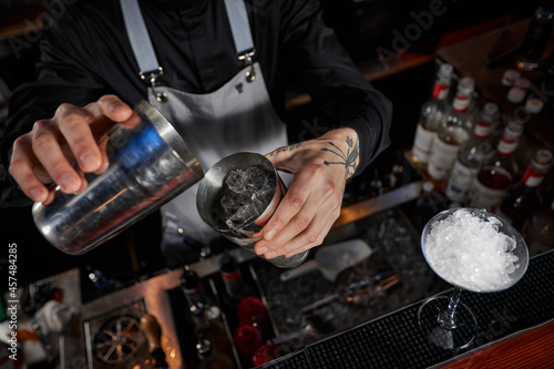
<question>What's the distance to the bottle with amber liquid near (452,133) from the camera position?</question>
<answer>From the viewpoint of this photo, the bottle with amber liquid near (452,133) is 91.3 centimeters away.</answer>
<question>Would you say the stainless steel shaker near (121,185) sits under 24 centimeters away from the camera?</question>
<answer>No</answer>
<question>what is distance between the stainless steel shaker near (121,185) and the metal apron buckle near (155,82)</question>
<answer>The 3D distance between the stainless steel shaker near (121,185) and the metal apron buckle near (155,82) comes to 33.6 centimeters.</answer>
